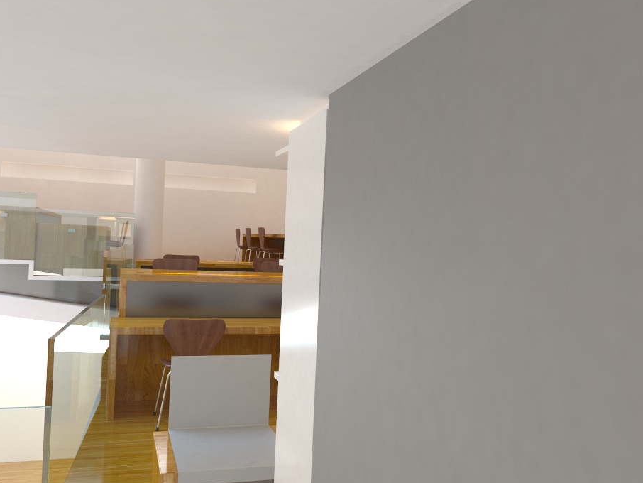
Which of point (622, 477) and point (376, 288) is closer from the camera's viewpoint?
point (622, 477)

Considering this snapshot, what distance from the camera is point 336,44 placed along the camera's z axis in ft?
3.53

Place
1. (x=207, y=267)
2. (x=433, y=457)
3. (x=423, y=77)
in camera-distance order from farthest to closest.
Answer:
(x=207, y=267), (x=423, y=77), (x=433, y=457)

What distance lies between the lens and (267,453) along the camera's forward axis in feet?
8.42

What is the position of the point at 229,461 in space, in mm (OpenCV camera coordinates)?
(-358, 857, 2459)

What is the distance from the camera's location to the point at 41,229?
7.24 metres

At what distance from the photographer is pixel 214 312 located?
4804 mm

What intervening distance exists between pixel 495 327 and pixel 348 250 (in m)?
0.54

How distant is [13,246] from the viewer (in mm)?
7142

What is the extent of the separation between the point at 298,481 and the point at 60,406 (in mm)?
1689

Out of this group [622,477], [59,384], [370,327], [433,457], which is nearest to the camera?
[622,477]

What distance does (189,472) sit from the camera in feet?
7.67

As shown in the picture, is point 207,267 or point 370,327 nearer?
point 370,327

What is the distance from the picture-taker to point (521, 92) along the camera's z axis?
2.43 feet

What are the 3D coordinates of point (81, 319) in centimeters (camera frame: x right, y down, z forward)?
(-128, 41, 336)

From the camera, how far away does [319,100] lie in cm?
151

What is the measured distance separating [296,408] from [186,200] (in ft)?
33.3

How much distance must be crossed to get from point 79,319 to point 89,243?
14.4 feet

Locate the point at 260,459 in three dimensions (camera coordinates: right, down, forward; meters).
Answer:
(-0.24, 0.86, 2.49)

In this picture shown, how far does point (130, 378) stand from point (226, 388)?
1951 millimetres

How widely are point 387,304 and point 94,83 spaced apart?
86cm

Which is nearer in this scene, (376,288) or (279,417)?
(376,288)

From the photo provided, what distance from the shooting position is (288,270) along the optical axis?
5.70 ft
